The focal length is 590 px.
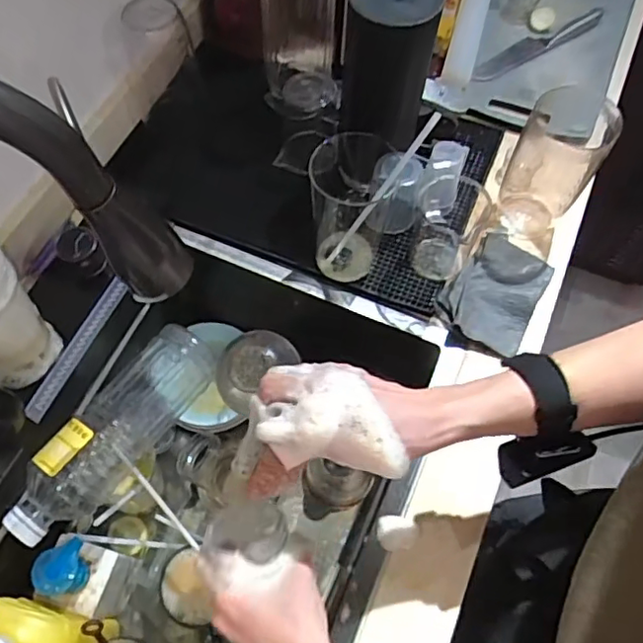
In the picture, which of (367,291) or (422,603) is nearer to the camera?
(422,603)

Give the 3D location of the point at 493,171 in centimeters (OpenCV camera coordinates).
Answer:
(21.0, -18.4, 75.4)

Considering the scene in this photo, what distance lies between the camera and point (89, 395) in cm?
65.7

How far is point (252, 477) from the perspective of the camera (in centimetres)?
43.6

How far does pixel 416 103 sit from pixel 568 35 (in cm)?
26.8

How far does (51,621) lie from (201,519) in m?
0.25

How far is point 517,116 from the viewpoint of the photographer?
795 millimetres

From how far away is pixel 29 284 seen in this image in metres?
0.64

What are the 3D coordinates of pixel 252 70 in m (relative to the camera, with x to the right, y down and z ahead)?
(-0.096, -0.340, 0.808)

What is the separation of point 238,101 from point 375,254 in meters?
0.29

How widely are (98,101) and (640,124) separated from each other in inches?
37.24

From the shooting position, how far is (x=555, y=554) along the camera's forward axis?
487 millimetres

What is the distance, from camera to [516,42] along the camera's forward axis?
82.5 centimetres

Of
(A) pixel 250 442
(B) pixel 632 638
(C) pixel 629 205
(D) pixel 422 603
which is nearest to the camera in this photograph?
(B) pixel 632 638

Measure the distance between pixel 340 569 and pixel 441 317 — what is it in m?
0.32

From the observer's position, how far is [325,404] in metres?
0.41

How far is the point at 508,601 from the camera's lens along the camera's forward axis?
1.652 ft

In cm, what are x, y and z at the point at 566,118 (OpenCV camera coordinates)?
(30.7, -25.6, 78.2)

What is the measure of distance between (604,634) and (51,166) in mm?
417

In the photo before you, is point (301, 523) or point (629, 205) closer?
point (301, 523)

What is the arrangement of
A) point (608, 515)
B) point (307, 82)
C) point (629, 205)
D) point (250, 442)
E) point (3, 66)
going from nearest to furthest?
point (608, 515) → point (250, 442) → point (3, 66) → point (307, 82) → point (629, 205)

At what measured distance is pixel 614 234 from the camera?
4.496 ft
